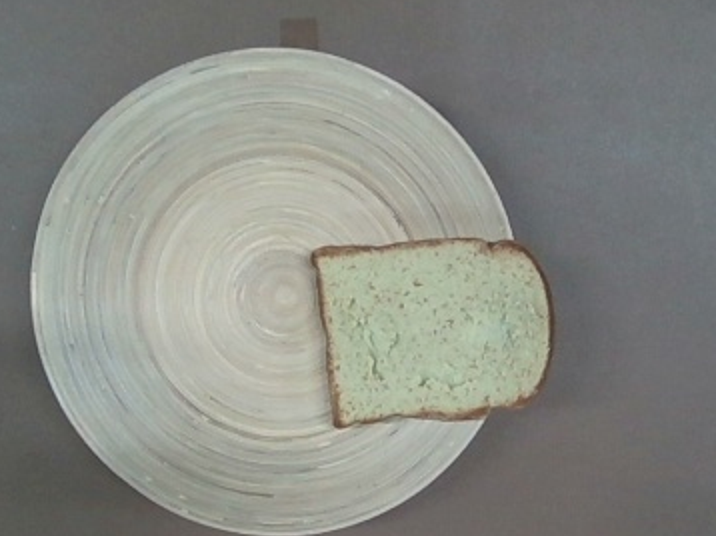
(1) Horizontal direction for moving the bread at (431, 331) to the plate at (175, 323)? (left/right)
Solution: left
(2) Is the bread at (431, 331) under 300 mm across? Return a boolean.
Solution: true
